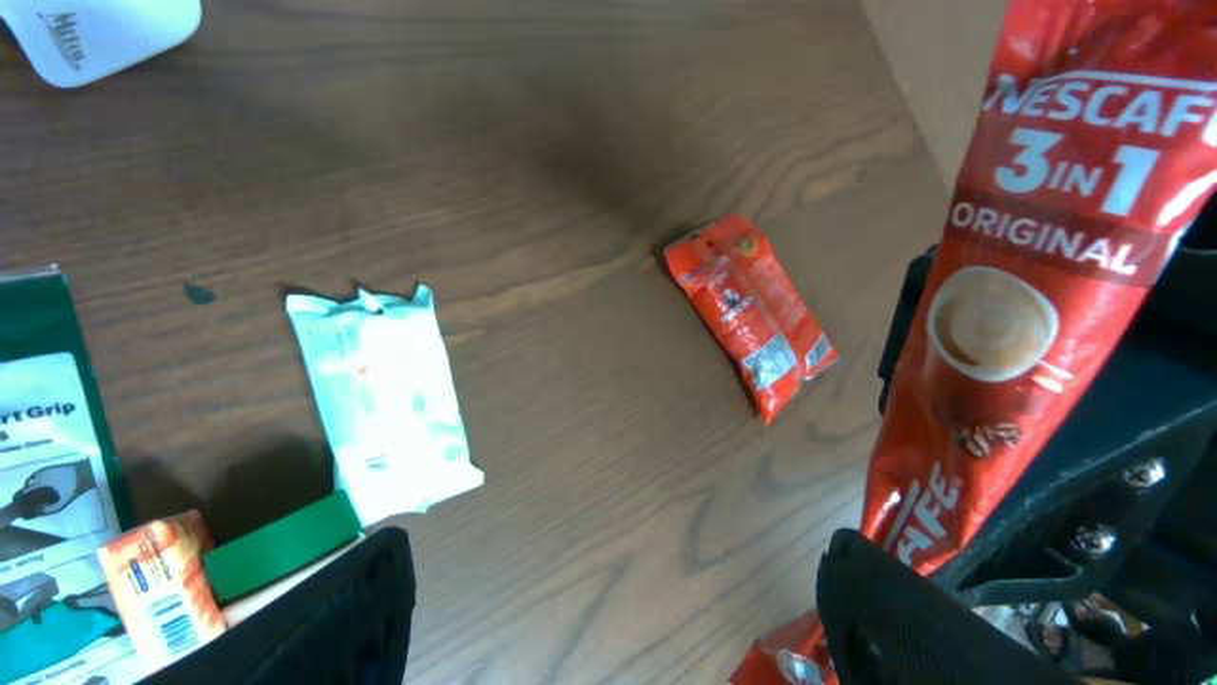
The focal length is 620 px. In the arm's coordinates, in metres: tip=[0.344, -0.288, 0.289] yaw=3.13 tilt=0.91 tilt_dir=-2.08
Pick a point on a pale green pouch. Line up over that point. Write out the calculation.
Pale green pouch: pixel (369, 339)
Going straight down, the gripper lands at: (325, 544)
Offset right in the image ~ 0.005 m
Offset up in the image ~ 0.110 m
Image right, in the arm's axes = (cos(yaw), sin(yaw)) = (cos(3.13), sin(3.13)) = (-1.000, 0.012)
Image up, in the arm's axes = (-sin(yaw), cos(yaw)) = (-0.012, -1.000)
Move = offset right * image right + offset up * image up = 0.005 * (-1.000, 0.012) + 0.110 * (-0.012, -1.000) = (-0.006, -0.110) m
Goal = tip + move = (0.344, -0.288) + (-0.006, -0.110) = (0.338, -0.398) m
Distance to move = sqrt((-0.006)**2 + (-0.110)**2) = 0.110 m
Lined up to begin with (within 0.02 m)? 0.110 >= 0.02, so no
